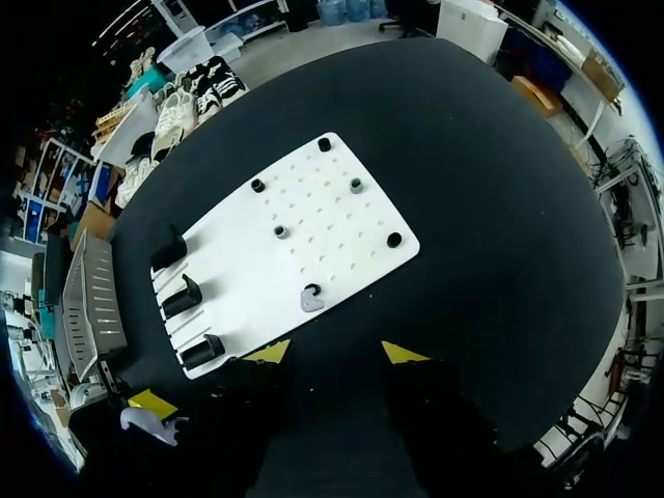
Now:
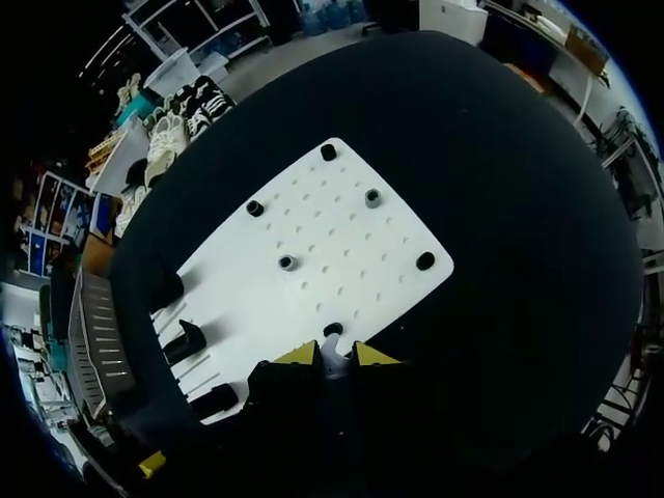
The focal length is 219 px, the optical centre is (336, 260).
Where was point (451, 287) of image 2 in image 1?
[416, 266]
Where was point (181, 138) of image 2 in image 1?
[189, 115]
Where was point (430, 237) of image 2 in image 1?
[401, 221]
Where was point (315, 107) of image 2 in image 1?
[319, 103]
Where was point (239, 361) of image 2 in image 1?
[230, 316]
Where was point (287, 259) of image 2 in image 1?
[281, 229]
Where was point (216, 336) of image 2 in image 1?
[211, 293]
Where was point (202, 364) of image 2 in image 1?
[196, 319]
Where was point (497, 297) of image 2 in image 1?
[458, 280]
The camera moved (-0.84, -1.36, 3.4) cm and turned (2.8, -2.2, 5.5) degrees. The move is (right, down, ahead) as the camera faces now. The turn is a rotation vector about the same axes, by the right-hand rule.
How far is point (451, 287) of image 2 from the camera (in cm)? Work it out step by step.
Match in image 1: (416, 266)
Lens distortion: too large to triangulate
Depth by eye ≈ 15.0 cm
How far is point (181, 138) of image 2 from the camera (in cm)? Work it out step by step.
Match in image 1: (189, 115)
Lens distortion: too large to triangulate
Depth by eye ≈ 56.4 cm
